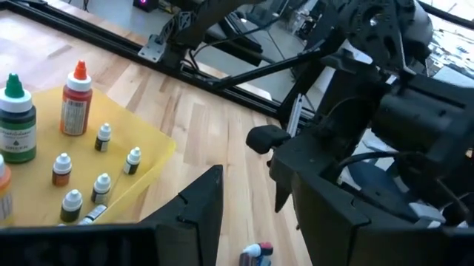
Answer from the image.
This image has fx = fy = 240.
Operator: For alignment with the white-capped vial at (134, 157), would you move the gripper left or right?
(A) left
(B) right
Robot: (A)
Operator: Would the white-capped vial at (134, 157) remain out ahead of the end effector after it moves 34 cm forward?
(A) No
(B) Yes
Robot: (A)
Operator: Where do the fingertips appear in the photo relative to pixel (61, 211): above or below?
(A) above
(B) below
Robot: (A)
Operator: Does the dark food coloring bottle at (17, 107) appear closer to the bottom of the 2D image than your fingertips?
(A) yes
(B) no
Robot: (B)
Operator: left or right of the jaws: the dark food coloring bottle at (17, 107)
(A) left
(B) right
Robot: (A)
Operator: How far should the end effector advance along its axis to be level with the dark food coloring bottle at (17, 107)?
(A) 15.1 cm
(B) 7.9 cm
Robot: (A)
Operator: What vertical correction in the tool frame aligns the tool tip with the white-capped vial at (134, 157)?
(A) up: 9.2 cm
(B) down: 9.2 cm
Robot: (B)
